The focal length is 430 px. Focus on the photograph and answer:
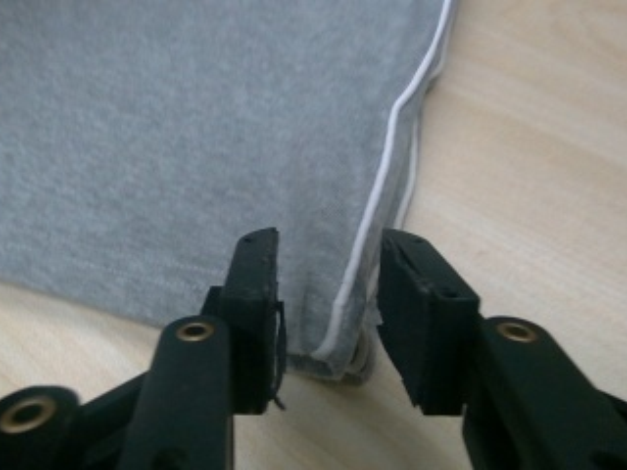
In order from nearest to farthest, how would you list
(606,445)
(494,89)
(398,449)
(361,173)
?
(606,445)
(398,449)
(361,173)
(494,89)

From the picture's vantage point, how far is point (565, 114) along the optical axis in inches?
6.37

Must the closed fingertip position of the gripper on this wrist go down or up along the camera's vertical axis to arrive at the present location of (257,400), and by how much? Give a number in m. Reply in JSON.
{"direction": "down", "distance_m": 0.023}

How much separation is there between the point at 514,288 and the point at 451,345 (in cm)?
7.2

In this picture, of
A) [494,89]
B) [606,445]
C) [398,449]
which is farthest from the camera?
[494,89]

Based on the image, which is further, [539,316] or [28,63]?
[28,63]

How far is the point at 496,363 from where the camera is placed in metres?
0.063

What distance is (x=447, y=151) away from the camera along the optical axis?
0.511ft

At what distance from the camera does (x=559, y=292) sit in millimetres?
132

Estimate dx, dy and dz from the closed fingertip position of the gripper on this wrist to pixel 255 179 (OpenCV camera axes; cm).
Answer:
(-2.4, -2.6, 4.0)

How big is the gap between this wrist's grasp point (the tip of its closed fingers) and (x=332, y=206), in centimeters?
2.5

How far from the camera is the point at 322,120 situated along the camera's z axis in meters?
0.162

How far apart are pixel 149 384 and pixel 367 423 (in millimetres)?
78

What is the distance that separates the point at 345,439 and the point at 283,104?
12.0 cm

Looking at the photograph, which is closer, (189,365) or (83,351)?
(189,365)

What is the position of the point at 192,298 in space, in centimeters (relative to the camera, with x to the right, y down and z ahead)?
(-3.8, 2.0, 13.1)

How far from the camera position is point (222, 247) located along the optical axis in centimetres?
14.1

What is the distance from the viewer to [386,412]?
0.118 metres

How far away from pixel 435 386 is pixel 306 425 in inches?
2.19

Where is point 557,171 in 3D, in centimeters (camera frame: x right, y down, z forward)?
(8.4, -2.2, 15.1)

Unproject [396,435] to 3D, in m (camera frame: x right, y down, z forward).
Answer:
(0.022, 0.054, 0.116)

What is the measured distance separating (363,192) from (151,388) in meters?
0.093

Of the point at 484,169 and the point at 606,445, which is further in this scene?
the point at 484,169

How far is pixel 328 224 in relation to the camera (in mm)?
128

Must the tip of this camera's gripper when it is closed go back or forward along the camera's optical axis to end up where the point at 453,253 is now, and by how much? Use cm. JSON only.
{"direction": "forward", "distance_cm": 2.6}

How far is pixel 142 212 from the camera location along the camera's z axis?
148 millimetres

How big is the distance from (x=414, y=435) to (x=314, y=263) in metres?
0.054
